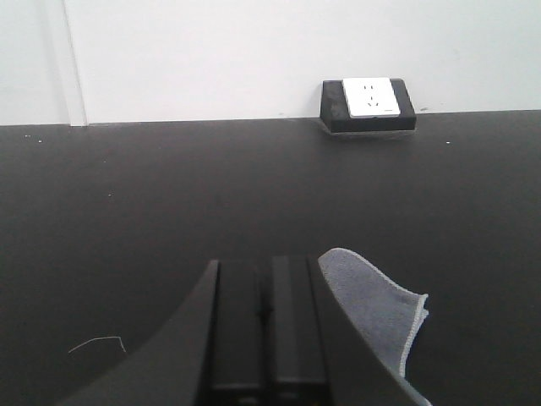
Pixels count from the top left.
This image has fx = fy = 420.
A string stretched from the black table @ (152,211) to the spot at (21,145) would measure 332 mm.
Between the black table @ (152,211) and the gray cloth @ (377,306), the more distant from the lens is the black table.
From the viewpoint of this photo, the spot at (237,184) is 550 mm away.
